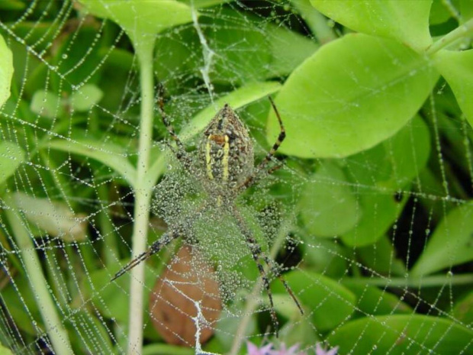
In camera coordinates, the green leaf at (x=351, y=96) has a depth of 188 mm.
Measured from the camera, the surface at (x=94, y=265) is 219 mm away.
In camera coordinates, the orb weaver spider at (x=223, y=184) has a depth of 210 mm.
The depth at the brown dried leaf at (x=183, y=297) is 210 mm.
As the crow flies, the brown dried leaf at (x=183, y=297) to the orb weaver spider at (x=223, y=184) is 27 mm.
